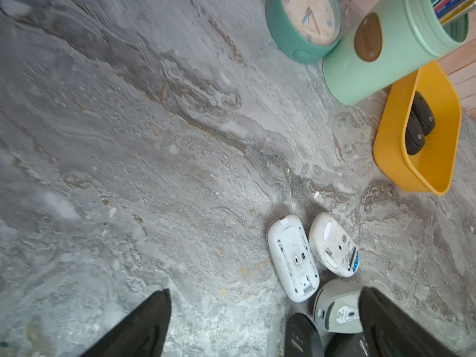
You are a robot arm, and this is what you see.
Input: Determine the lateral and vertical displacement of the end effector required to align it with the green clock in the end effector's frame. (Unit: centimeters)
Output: Right 5.8 cm, up 15.0 cm
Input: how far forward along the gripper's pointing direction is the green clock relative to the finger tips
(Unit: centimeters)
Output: 29.5 cm
